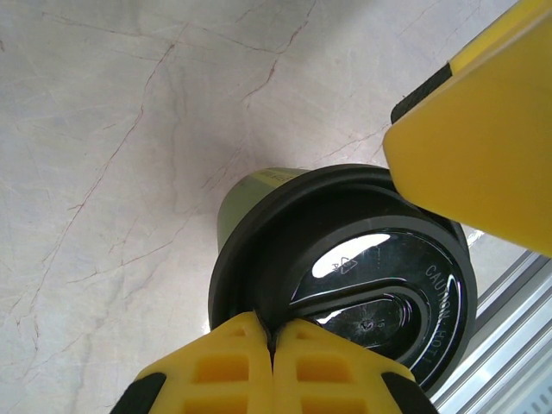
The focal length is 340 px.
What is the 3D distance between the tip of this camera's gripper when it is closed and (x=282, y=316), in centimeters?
1.4

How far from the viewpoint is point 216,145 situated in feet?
0.62

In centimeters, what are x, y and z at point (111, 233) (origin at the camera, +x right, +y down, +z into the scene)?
(-8.9, 1.4, 18.7)

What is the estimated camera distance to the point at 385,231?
3.43 inches

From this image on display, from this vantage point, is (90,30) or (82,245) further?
(82,245)

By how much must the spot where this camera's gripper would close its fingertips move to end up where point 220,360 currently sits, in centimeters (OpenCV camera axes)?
(-1.2, -0.3, -2.1)

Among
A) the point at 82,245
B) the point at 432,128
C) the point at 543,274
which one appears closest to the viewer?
the point at 432,128

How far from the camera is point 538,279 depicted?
0.28 m

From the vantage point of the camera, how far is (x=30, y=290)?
184mm

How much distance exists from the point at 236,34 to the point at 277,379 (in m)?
0.17

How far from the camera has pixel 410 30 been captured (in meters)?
0.20

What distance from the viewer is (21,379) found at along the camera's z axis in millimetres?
194

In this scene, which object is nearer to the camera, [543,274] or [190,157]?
[190,157]

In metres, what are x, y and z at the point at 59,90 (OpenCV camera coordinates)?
(-0.104, -0.058, 0.165)

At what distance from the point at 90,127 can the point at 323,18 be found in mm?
138

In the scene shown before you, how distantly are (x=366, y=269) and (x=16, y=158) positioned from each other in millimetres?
176

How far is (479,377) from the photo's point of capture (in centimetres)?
29.0

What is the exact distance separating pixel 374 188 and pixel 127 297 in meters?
0.16

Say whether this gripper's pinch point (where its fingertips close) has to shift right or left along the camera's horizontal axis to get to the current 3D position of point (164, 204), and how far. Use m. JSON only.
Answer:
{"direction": "left", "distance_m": 0.061}

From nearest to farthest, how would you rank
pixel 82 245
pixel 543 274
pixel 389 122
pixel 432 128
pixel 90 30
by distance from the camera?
pixel 432 128 → pixel 90 30 → pixel 82 245 → pixel 389 122 → pixel 543 274

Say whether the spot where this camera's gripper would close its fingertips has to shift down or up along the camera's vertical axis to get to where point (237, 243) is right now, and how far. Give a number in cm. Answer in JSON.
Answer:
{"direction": "up", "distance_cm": 2.6}

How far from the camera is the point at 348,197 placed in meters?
0.09

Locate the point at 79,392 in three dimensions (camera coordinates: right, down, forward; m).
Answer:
(-0.117, 0.113, 0.205)

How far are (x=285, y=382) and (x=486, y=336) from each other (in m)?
0.29

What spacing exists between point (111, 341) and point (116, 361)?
0.049 ft

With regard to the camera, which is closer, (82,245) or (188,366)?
(188,366)

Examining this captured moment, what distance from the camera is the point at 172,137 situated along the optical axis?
0.18 meters
